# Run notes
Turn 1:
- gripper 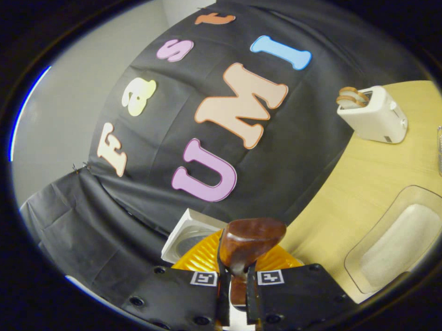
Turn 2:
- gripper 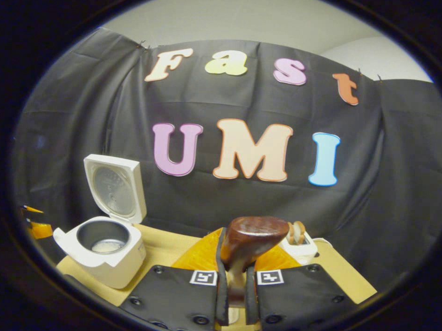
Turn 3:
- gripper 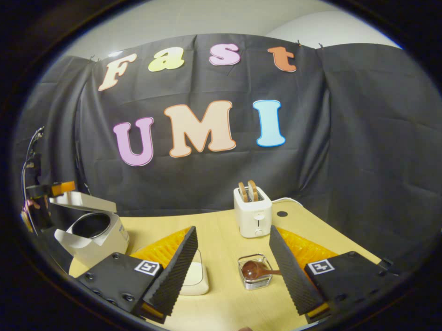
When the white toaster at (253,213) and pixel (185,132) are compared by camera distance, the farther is pixel (185,132).
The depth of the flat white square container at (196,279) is 30.3 centimeters.
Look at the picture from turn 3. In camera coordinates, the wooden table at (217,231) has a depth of 58.2 centimeters.
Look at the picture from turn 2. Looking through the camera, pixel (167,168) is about 72.7 centimeters away.
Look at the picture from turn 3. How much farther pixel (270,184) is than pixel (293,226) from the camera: 27.6 centimeters.
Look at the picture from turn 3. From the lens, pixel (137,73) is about 60.5 centimeters away.
